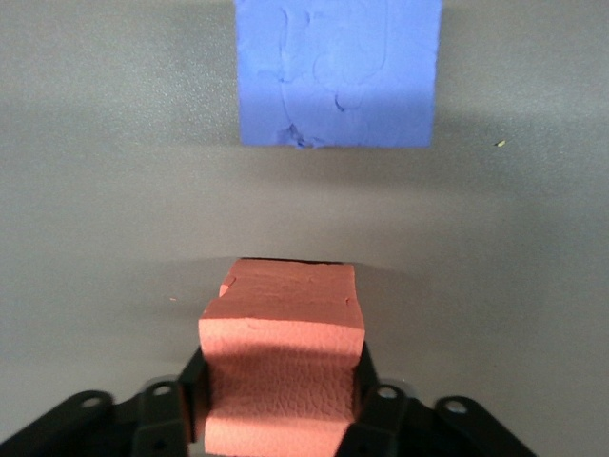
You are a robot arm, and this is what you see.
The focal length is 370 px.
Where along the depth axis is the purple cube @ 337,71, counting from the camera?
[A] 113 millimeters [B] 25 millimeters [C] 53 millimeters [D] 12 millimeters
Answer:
[A]
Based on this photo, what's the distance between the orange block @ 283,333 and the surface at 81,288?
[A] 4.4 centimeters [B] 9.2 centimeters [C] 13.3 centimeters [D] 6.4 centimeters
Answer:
[C]
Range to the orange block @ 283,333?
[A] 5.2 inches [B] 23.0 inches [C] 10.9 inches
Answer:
[A]
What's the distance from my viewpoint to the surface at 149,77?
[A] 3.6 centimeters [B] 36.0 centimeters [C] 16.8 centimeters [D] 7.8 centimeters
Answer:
[C]
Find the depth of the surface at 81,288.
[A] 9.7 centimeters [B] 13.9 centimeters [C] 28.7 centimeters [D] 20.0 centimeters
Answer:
[D]
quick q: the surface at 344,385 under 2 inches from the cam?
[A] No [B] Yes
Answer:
[A]
